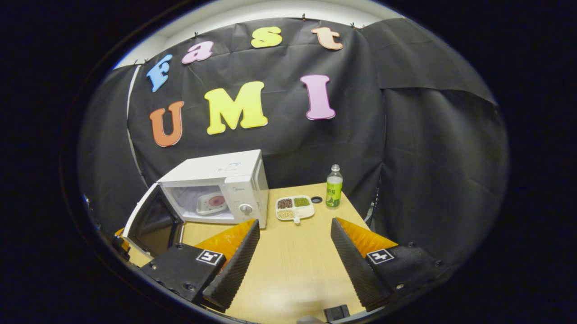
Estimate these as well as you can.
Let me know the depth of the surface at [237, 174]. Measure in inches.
Approx. 16.2 inches
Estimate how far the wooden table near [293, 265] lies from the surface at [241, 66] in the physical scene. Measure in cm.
Approx. 109.1 centimetres
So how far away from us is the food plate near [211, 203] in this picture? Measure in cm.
Approx. 55.3 centimetres
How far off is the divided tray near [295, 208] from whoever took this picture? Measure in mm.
Approx. 578 millimetres
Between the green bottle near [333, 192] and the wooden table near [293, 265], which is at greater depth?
The green bottle
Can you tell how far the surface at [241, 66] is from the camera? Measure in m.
Approx. 0.622 metres
